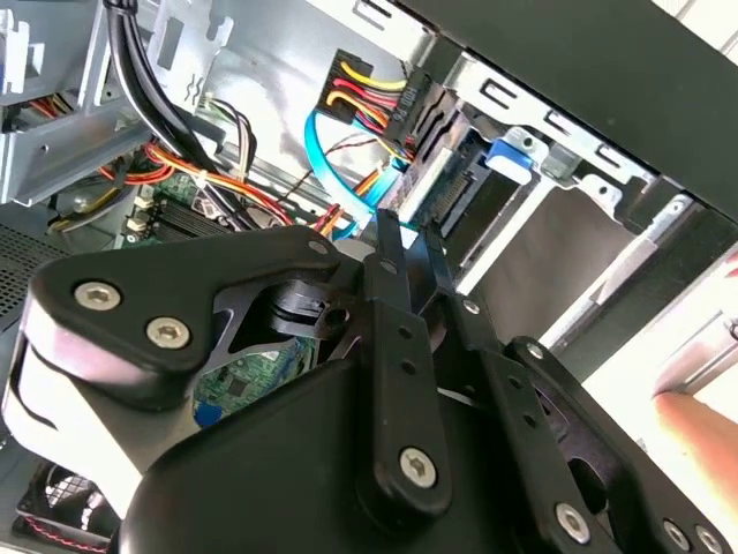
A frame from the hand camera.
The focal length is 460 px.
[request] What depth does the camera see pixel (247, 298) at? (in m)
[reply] I'd say 0.097 m.
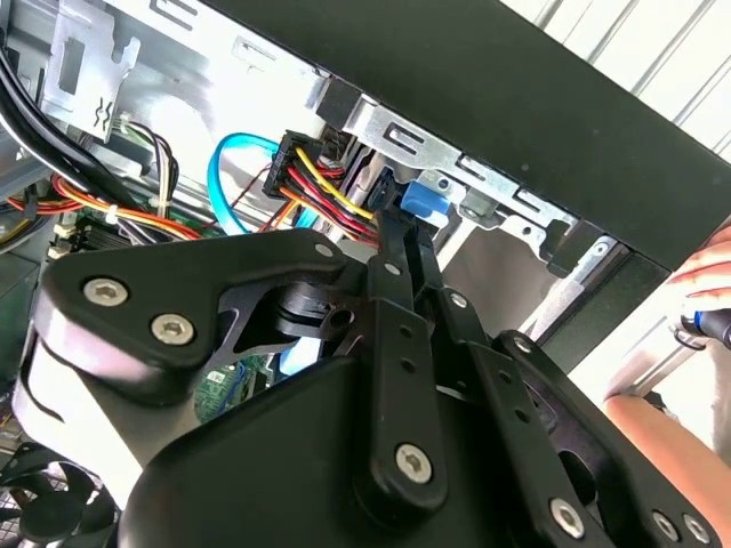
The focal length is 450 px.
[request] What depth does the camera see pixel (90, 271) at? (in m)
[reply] I'd say 0.073 m.
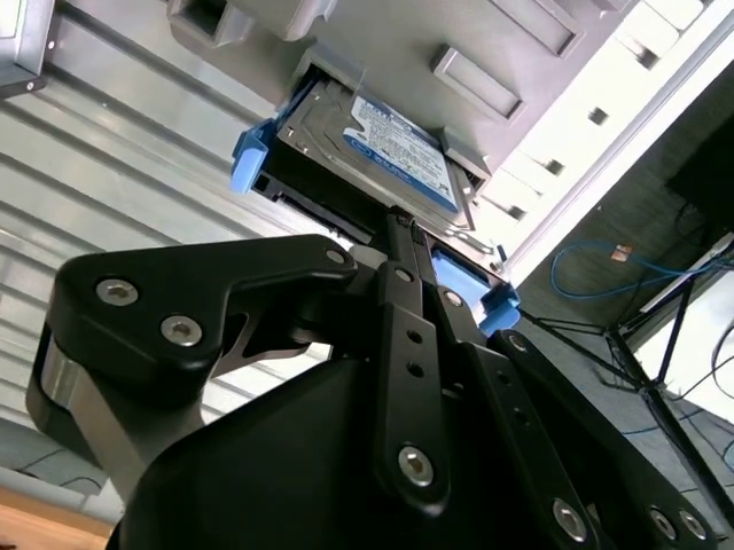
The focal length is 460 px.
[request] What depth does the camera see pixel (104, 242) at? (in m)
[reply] I'd say 0.352 m.
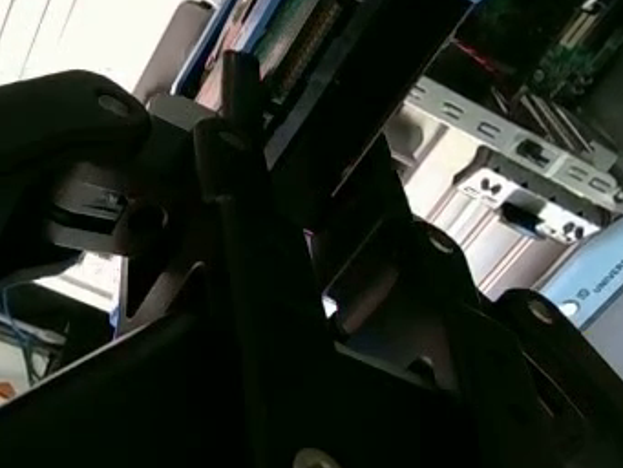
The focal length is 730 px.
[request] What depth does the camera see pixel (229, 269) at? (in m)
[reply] I'd say 0.086 m.
